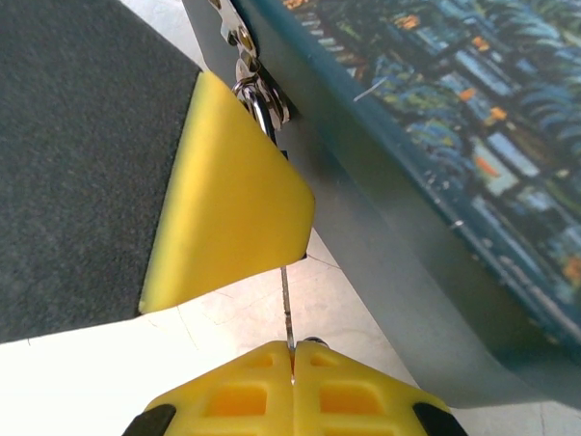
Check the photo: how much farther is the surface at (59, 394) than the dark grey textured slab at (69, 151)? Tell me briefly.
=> 11.3 cm more distance.
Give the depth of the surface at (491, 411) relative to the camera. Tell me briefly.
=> Close to 11.4 cm.
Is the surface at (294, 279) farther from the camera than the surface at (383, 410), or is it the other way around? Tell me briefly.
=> The surface at (294, 279) is more distant.
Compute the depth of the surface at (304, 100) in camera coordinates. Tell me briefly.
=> Estimated at 7.6 cm.
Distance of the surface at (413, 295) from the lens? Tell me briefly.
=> 8.3 cm from the camera.
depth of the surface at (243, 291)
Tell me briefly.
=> Roughly 15.3 cm.
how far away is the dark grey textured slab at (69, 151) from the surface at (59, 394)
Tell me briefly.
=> About 15.8 cm apart.
